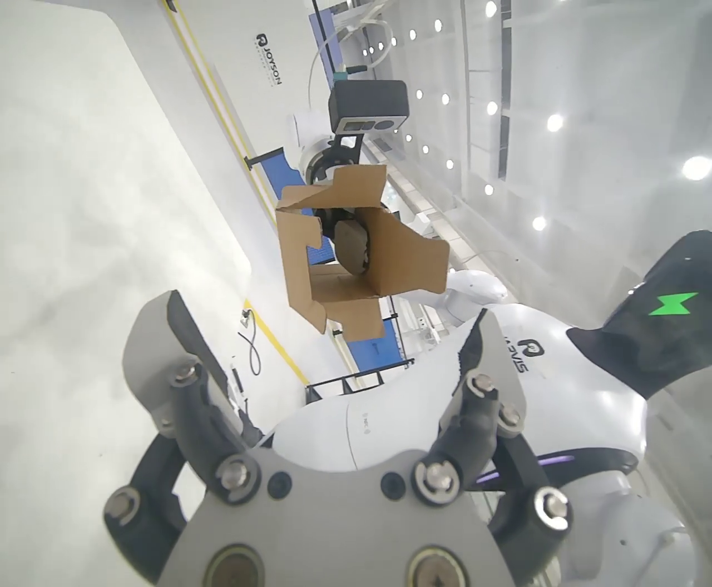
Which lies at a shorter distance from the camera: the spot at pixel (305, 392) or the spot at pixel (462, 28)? the spot at pixel (305, 392)
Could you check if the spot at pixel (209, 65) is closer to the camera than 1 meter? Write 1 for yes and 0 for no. 0
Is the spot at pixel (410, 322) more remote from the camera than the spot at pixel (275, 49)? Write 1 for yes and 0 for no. 1
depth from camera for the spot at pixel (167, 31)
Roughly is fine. 1.8 meters
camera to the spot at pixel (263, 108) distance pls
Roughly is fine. 2.6 meters
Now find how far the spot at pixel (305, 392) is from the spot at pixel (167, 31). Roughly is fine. 3.2 meters
